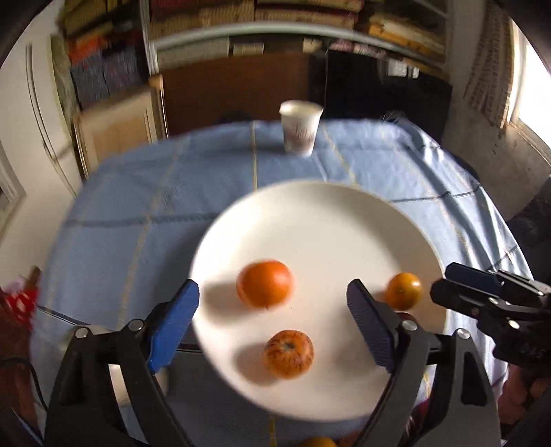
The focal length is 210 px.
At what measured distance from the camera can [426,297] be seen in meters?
0.169

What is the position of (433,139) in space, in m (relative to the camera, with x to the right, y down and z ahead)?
(1.155, -0.628, 1.098)

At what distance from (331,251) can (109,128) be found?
51.24 inches

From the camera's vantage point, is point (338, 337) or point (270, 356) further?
point (338, 337)

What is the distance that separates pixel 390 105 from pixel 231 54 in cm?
92.5

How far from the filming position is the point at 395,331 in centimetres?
6.4

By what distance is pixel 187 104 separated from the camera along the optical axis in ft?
3.056

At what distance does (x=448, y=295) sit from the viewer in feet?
0.326

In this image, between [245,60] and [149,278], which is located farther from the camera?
[245,60]

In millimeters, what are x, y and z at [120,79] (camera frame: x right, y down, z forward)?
(-898, -869, 769)

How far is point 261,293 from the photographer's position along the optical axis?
15.7 centimetres

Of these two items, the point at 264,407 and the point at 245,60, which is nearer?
the point at 264,407

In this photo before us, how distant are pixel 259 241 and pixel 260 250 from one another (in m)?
0.010

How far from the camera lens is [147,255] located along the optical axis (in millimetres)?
232

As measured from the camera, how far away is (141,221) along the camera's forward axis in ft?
0.885

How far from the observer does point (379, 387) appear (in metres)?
0.119

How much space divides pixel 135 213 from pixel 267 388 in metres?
0.297

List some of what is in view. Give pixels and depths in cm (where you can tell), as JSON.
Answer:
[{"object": "streaked orange fruit", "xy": [288, 353], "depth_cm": 13.1}, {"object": "red packet", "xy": [21, 303]}, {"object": "yellow-orange fruit", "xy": [404, 291], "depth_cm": 15.4}, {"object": "white paper cup", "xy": [300, 128], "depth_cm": 32.0}, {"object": "white plate", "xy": [310, 219], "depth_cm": 25.4}, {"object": "table", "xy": [138, 192], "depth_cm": 31.3}]
